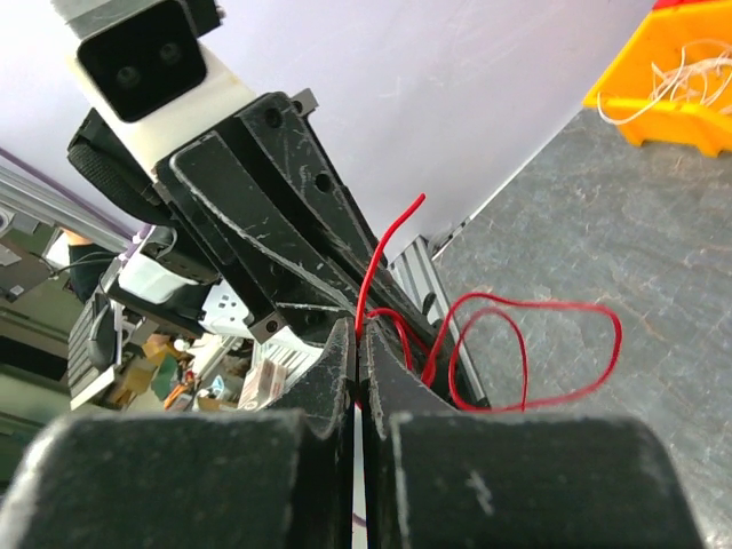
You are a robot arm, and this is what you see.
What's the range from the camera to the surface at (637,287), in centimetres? 43.1 cm
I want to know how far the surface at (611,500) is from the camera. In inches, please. 1.2 in
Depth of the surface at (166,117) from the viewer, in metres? 0.183 m
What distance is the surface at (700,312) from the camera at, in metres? 0.376 m
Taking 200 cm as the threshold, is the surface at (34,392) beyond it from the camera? yes
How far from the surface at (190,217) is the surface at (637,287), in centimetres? 42.2 cm
